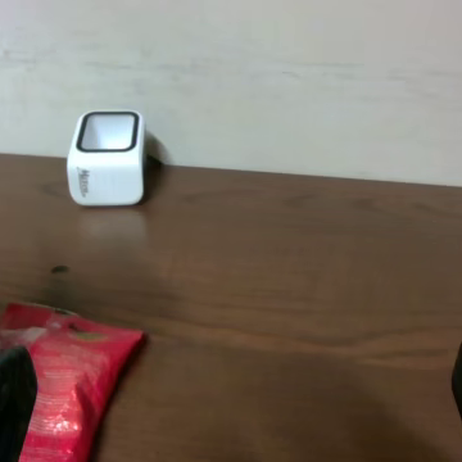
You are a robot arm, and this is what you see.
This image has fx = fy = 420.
Q1. Suppose you trimmed away the left half of the picture. Would most of the white barcode scanner remain?
A1. No.

Q2. Of left or right, which half of the picture contains the red packet seen at (x=80, y=350)?
A2. Left.

Q3. To slide the white barcode scanner toward the centre of the photo, which side of it should I push, left or right?
A3. Left.

Q4. The red packet seen at (x=80, y=350) would fall on which page of a book spread, left or right, if the image is printed as-is?
A4. Left.

Q5. If two balls were rolled at equal speed straight from the camera, one to the red packet seen at (x=80, y=350) and one to the white barcode scanner, which object would be hit first, the red packet seen at (x=80, y=350) or the white barcode scanner?
A5. The red packet.

